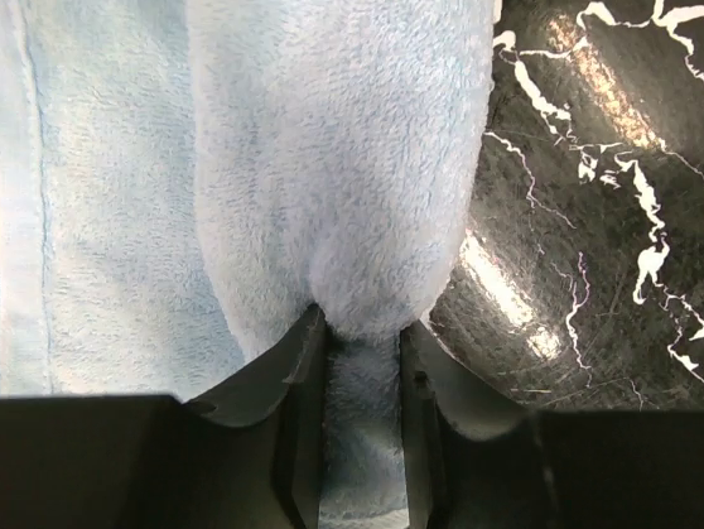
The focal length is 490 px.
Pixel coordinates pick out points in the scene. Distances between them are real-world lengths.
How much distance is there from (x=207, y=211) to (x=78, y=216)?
3.9 centimetres

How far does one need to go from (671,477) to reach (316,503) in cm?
9.4

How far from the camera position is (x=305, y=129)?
121 mm

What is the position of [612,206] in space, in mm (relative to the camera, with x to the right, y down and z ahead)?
(90, -20, 165)

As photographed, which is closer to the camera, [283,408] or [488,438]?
[488,438]

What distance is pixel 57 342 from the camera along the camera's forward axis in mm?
153

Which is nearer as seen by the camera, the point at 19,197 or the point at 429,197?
the point at 429,197

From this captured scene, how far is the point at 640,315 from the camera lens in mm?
171

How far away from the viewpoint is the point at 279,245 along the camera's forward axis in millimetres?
132

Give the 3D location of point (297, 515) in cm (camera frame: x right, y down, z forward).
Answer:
(-0.9, 4.2, 8.2)

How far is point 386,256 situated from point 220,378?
7.1cm

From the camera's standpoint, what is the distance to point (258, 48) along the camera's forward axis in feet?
0.395

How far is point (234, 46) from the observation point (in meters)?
0.123

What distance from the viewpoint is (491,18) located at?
0.118m

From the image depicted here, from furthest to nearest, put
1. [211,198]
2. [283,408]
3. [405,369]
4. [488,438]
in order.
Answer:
[211,198], [405,369], [283,408], [488,438]

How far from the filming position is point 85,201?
144 mm

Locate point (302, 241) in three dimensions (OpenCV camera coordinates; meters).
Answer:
(-0.013, -0.006, 0.129)

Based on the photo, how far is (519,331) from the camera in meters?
0.173

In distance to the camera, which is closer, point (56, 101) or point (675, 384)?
point (56, 101)

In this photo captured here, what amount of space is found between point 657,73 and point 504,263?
80 millimetres

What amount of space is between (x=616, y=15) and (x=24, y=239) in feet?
0.645

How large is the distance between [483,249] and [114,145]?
120 millimetres

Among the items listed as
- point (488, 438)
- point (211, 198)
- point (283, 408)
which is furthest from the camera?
point (211, 198)
